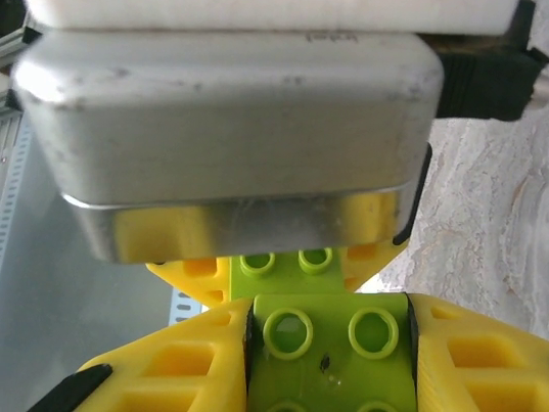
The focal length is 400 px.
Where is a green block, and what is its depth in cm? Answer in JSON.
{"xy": [307, 271], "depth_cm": 11.0}
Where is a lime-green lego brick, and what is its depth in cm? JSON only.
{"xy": [309, 368], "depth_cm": 7.5}
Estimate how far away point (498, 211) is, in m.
0.269
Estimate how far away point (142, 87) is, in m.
0.041
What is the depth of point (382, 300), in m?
0.081
